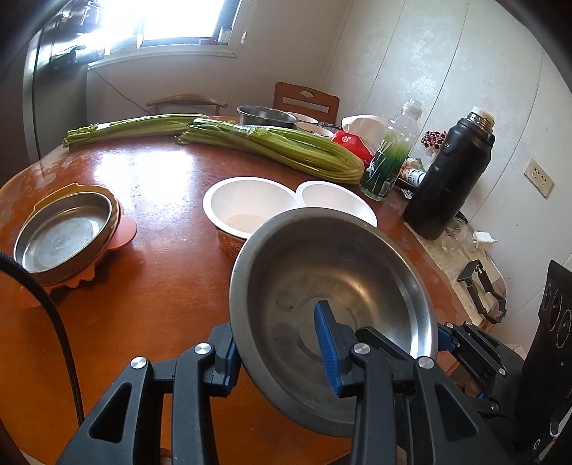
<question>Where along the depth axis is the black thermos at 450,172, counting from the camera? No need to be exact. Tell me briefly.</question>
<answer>Depth: 29 cm.</answer>
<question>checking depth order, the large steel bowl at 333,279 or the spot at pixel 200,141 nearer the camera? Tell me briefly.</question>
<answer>Closer: the large steel bowl at 333,279</answer>
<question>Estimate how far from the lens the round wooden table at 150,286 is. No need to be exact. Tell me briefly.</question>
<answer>18 cm from the camera.</answer>
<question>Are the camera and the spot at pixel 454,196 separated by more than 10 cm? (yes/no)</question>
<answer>yes</answer>
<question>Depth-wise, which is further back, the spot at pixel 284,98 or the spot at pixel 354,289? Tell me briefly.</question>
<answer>The spot at pixel 284,98, I'd say.</answer>
